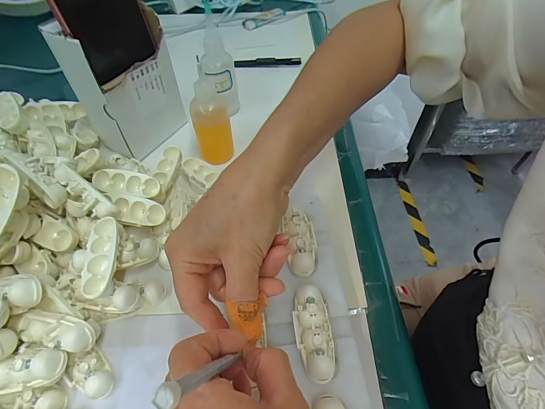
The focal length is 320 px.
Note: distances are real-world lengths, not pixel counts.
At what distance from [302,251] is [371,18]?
0.686ft

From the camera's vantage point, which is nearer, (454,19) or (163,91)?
(454,19)

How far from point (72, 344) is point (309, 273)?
168 millimetres

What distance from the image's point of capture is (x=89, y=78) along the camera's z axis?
0.908 feet

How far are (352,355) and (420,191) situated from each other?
1307 mm

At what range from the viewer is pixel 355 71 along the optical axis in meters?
0.255

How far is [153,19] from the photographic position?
0.302m

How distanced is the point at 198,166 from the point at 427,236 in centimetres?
116.3

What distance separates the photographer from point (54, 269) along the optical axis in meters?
0.258

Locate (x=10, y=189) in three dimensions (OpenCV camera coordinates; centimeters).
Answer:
(-18.0, -1.0, 22.1)

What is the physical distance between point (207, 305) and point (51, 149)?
22.8 centimetres

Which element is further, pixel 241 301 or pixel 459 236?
pixel 459 236

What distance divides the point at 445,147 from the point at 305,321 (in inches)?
48.79

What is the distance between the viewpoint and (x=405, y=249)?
1.257 metres

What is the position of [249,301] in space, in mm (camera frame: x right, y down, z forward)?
(-14, 59, 196)

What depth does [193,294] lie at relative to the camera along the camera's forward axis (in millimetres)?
203

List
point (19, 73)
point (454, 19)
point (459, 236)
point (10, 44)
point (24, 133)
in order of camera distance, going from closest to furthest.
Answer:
1. point (454, 19)
2. point (24, 133)
3. point (19, 73)
4. point (10, 44)
5. point (459, 236)

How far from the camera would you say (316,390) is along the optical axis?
0.672ft

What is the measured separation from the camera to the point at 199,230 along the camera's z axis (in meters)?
0.189

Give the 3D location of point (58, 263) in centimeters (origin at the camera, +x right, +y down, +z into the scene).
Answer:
(-18.2, 5.0, 27.4)

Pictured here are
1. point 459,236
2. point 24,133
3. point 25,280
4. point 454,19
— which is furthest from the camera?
point 459,236

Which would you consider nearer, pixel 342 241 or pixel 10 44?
pixel 342 241

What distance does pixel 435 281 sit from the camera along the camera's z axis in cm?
47.2
